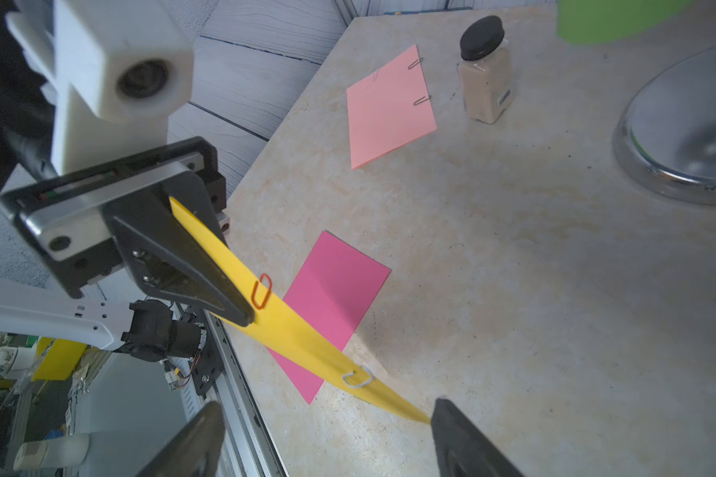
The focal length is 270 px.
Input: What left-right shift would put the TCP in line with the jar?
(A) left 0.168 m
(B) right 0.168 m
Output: (B)
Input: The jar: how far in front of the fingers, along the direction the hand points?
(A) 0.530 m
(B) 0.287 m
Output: (B)
